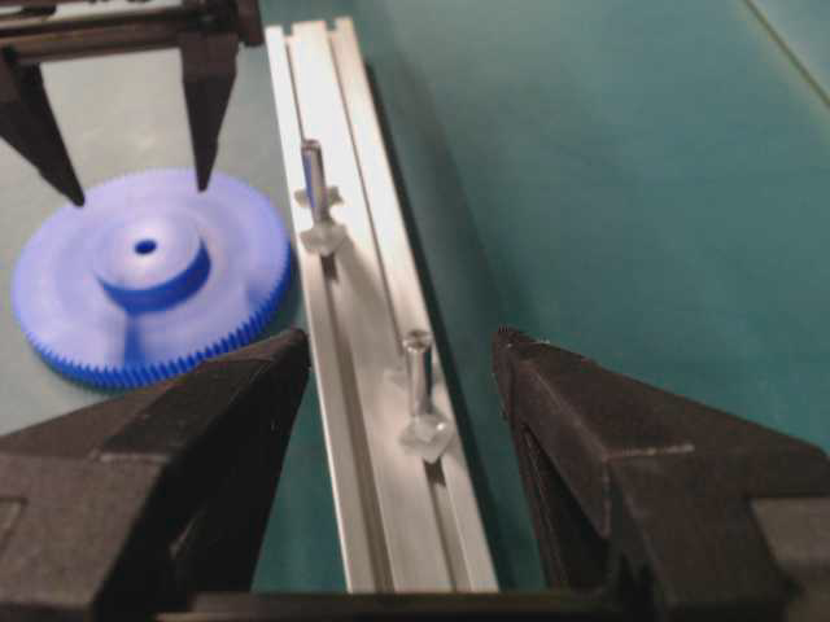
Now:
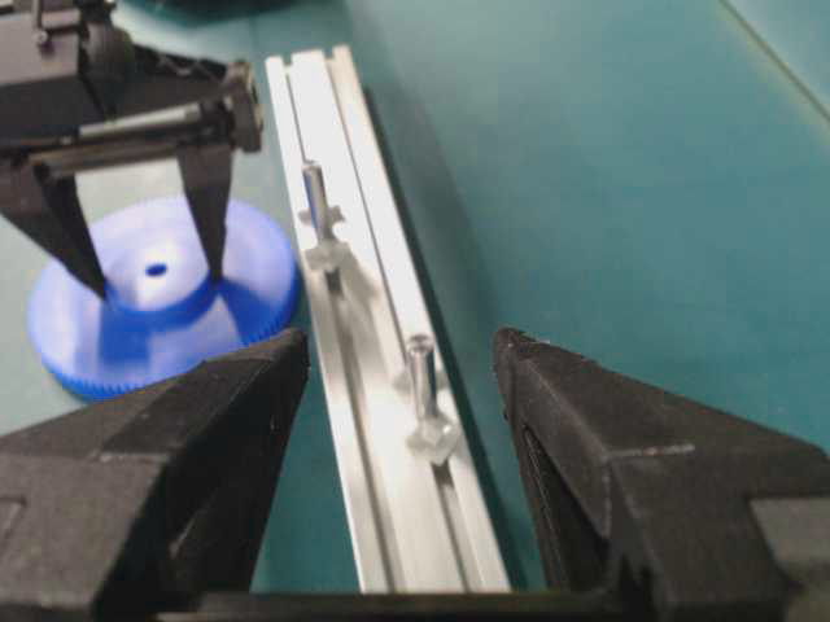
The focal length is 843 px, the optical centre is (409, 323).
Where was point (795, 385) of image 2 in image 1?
[798, 392]
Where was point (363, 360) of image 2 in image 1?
[357, 351]
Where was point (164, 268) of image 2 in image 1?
[152, 246]
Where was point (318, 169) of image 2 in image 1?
[317, 148]
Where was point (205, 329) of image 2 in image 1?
[195, 311]
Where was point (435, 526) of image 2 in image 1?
[425, 527]
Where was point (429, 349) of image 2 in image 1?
[427, 345]
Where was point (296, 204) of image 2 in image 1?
[293, 183]
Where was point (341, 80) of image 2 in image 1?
[343, 55]
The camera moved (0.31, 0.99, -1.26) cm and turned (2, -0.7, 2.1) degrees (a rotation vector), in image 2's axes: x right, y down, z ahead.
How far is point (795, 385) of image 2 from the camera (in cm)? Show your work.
Same point in image 1: (798, 392)
Lens distortion: small
Corrected for the turn = (798, 392) rotated by (-2, 0.7, -2.1) degrees = (815, 408)
Parallax in y = 408 - 385 = 23 px
Pixels from centre = 408 - 323 = 85 px
Depth = (focal length · move down - pixels from centre · move ahead) / parallax = (843 · 0.99 - 85 · (-1.26)) / 23 = (834.57 - (-107.1)) / 23 = 941.67 / 23 = 40.9 cm
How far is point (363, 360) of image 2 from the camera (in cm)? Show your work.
Same point in image 1: (357, 351)
Lens distortion: small
Corrected for the turn = (357, 351) rotated by (-2, 0.7, -2.1) degrees = (369, 382)
Parallax in y = 382 - 360 = 22 px
Pixels from centre = 382 - 323 = 59 px
Depth = (focal length · move down - pixels from centre · move ahead) / parallax = (843 · 0.99 - 59 · (-1.26)) / 22 = (834.57 - (-74.34)) / 22 = 908.91 / 22 = 41.3 cm
